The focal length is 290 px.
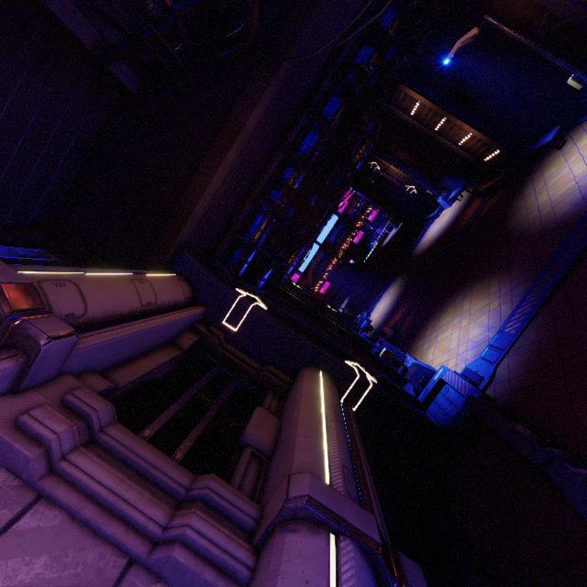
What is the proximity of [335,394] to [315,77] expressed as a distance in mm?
9813

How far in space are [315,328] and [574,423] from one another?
30.0 ft

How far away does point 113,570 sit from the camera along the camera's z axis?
248cm

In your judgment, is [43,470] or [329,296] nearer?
[43,470]

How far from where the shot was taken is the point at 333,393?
263 inches

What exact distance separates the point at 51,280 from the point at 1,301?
38.7 inches

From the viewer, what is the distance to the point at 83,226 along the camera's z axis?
8047 mm

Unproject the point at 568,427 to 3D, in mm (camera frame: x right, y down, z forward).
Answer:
(5360, 2622, 5727)

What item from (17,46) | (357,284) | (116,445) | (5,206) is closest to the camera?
(116,445)

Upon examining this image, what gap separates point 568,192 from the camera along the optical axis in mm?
10250

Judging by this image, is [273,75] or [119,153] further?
[119,153]

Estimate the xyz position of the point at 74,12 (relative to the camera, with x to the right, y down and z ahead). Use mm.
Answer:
(-4149, -5332, 5566)

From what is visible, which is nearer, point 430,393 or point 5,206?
point 5,206

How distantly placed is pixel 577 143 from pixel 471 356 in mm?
9813

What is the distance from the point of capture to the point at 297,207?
12.3 meters

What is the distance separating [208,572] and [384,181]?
3232 cm

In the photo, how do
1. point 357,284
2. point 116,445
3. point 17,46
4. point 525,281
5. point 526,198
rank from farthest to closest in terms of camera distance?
1. point 357,284
2. point 526,198
3. point 525,281
4. point 17,46
5. point 116,445

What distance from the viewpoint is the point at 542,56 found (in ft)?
37.0

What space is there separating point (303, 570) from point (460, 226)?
19.7 m

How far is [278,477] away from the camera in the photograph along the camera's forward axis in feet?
12.5

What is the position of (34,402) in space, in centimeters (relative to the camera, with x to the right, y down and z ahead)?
(-273, 115, 310)

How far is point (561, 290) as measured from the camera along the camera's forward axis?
791 centimetres

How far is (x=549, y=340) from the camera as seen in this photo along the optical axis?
23.9ft
